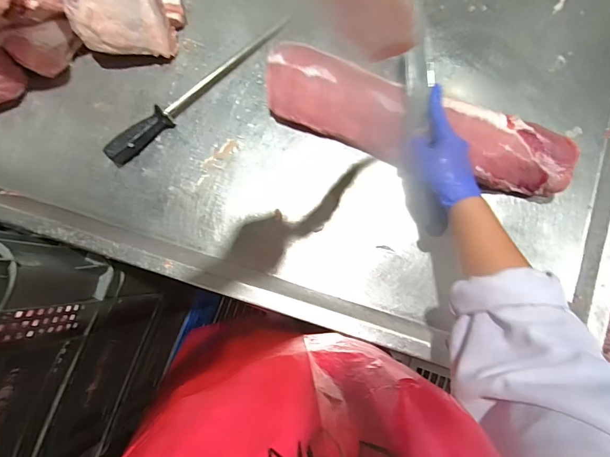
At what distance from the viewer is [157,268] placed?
593 millimetres

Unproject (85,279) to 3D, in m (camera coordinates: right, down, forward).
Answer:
(-0.364, 0.085, 0.643)

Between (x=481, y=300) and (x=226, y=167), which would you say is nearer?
(x=481, y=300)

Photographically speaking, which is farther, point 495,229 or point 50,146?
point 50,146

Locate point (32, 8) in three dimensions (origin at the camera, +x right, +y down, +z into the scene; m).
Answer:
(-0.410, -0.335, 0.590)

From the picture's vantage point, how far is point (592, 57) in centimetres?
59.7

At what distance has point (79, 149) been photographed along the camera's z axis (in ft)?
2.17

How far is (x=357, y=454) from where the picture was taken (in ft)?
0.81

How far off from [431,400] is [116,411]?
33.84 inches

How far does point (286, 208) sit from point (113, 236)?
11.03 inches

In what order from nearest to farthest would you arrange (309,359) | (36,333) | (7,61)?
(309,359)
(36,333)
(7,61)

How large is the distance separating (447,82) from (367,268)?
358mm

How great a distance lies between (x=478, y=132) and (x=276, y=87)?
327mm

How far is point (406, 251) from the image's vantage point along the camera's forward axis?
0.59 m

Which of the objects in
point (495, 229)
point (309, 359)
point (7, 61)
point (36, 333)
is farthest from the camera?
point (7, 61)

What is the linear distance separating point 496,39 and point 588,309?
48.6cm

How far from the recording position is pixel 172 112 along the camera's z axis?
650 millimetres

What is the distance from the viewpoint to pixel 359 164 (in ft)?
2.04

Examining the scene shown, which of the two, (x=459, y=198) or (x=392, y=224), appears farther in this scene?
(x=392, y=224)

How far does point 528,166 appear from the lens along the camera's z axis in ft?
1.75

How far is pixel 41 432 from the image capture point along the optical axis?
26.22 inches

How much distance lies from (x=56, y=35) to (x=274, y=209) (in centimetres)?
47.5

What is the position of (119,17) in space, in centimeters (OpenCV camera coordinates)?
(-29.4, -33.9, 61.2)
